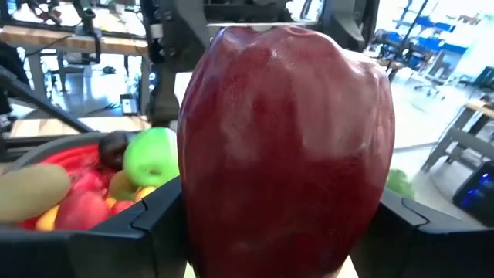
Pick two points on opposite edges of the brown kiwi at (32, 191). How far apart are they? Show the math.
Real span: about 5.0 cm
Endpoints: (26, 168), (39, 215)
Span in pixels = sqrt((39 - 26)^2 + (215 - 168)^2) = 49 px
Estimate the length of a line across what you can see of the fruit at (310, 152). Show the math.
Real span: about 5.8 cm
Endpoints: (178, 152), (391, 152)
Span in pixels = 391 - 178 = 213 px
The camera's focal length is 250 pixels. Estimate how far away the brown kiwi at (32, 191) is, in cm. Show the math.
Distance = focal length * real span / span in pixels = 250 * 5.0 / 49 = 25.5 cm
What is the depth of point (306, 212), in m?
0.065
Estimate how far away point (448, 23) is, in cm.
410.6
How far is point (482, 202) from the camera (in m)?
2.196
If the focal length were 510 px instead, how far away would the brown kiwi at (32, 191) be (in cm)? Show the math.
Distance = focal length * real span / span in pixels = 510 * 5.0 / 49 = 52.0 cm
